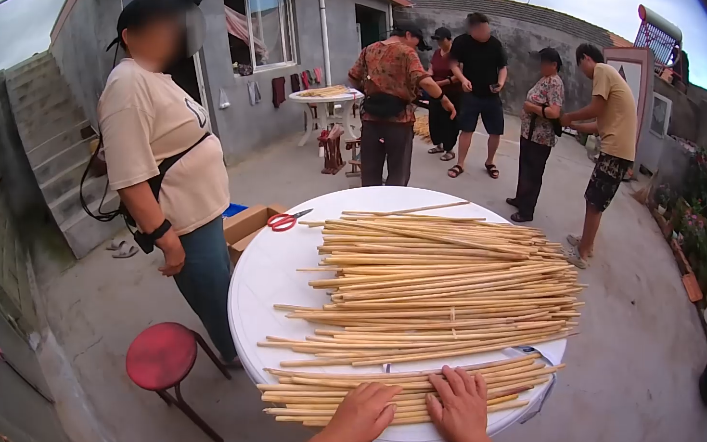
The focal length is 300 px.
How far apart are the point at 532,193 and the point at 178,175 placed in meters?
2.566

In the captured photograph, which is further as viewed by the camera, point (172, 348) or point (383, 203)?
point (383, 203)

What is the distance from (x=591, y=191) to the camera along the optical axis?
5.428ft

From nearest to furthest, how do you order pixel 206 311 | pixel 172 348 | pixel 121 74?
pixel 121 74, pixel 172 348, pixel 206 311

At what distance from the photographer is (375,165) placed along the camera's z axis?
6.769 ft

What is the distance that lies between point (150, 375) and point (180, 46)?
9.268 ft

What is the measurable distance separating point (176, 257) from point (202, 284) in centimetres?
19.5

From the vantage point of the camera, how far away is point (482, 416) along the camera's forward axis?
37.0 centimetres

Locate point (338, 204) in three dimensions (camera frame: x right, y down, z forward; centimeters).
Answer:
(-5.1, -5.6, 99.8)

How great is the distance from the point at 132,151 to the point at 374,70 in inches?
57.39

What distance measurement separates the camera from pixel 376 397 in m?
0.368

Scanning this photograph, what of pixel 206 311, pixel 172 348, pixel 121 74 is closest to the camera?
pixel 121 74

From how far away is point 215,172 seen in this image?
794mm

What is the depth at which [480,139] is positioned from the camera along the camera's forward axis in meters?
3.029

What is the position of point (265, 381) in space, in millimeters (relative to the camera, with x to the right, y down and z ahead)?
(-154, 290, 463)

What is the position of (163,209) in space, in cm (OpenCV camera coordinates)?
(-52.3, -4.1, 70.2)

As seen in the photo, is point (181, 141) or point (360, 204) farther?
point (360, 204)

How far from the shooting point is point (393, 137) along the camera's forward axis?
1.830 m

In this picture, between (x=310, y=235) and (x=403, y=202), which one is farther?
(x=403, y=202)

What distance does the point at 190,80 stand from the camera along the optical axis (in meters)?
2.466

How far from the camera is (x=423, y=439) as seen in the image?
1.234ft

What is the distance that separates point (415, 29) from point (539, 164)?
147.8 cm

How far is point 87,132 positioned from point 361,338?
10.253ft
